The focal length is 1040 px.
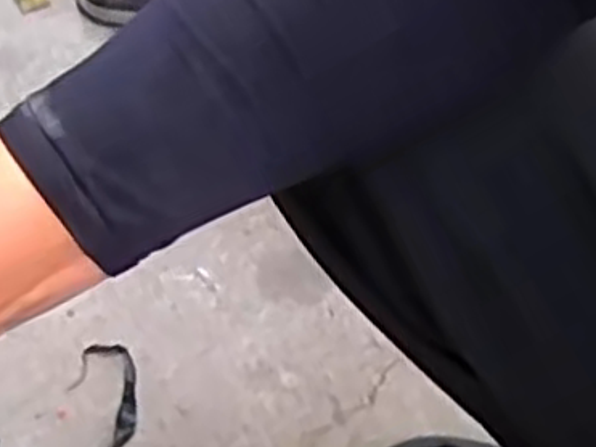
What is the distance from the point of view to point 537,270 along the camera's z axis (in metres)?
0.41

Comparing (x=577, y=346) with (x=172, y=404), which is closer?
(x=577, y=346)

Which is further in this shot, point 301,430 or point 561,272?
point 301,430

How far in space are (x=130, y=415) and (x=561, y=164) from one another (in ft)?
1.32

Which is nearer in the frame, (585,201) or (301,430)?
(585,201)

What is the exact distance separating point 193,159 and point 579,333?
7.64 inches

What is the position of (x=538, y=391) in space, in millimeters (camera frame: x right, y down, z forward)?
(96, 67, 431)

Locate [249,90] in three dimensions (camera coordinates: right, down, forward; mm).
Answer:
(-14, -38, 300)

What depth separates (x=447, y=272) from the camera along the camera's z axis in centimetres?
42.0

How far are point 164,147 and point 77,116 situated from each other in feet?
0.09

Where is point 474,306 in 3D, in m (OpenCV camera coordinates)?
(0.070, 0.033, 0.424)

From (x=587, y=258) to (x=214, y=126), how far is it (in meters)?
0.18

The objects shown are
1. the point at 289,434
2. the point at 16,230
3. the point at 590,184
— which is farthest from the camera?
the point at 289,434

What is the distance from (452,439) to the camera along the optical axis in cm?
68.3

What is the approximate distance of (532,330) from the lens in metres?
0.42

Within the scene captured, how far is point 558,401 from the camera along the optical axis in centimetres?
42.9

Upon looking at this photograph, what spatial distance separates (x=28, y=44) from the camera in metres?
0.93

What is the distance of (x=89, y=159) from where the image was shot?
11.36 inches

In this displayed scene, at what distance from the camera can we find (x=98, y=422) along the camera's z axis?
2.296 feet

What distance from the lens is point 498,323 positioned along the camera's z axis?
0.42m

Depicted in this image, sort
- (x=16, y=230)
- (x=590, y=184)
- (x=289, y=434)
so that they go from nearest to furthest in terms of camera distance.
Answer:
(x=16, y=230)
(x=590, y=184)
(x=289, y=434)

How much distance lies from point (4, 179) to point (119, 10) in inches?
26.13

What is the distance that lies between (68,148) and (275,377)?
473 mm
